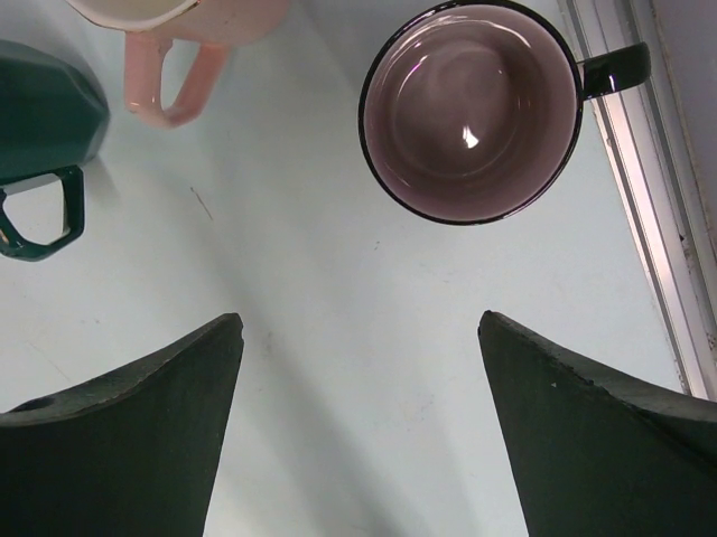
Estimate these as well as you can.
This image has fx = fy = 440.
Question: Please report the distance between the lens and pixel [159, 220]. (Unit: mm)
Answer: 307 millimetres.

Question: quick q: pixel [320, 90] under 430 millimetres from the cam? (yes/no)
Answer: yes

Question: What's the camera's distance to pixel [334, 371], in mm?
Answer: It's roughly 332 millimetres from the lens.

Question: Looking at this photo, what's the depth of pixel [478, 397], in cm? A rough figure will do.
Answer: Approximately 32 centimetres.

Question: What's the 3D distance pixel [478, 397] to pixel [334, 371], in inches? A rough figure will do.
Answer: It's about 4 inches.

